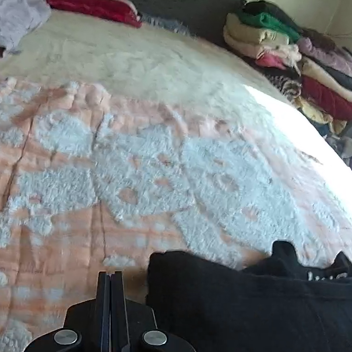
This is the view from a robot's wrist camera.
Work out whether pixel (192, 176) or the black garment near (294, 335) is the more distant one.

Farther: pixel (192, 176)

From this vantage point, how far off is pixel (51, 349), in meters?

Somewhere near 0.060m.

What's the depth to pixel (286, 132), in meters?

Roughly 0.694m from the viewpoint.

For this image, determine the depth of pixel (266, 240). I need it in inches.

About 11.5in.

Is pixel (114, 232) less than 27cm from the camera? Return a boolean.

true

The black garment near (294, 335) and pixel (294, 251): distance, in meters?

Approximately 0.091m.

